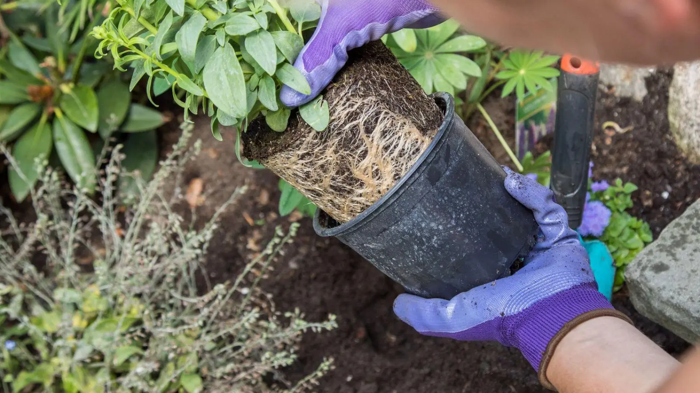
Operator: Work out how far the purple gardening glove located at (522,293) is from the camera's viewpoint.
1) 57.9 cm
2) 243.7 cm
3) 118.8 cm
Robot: 1
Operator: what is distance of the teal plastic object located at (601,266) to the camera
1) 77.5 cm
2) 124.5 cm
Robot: 1
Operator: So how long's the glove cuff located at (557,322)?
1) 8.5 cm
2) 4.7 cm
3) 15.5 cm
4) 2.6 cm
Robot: 1
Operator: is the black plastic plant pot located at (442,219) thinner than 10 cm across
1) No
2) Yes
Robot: 1
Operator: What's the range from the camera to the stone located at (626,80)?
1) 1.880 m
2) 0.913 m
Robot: 2
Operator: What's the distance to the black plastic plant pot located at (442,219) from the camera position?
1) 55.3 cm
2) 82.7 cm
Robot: 1
